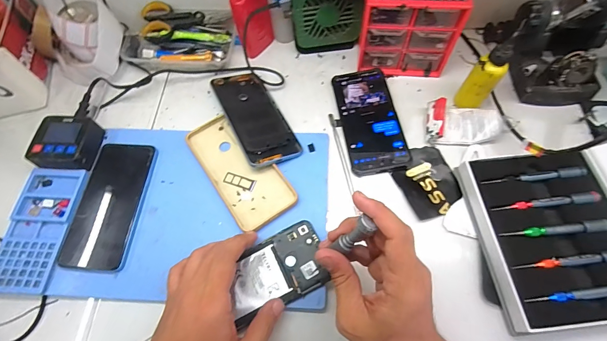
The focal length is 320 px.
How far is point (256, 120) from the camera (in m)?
0.447
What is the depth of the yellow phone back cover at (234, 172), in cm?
41.9
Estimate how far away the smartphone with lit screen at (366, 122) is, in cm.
45.1
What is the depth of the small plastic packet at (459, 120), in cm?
42.9
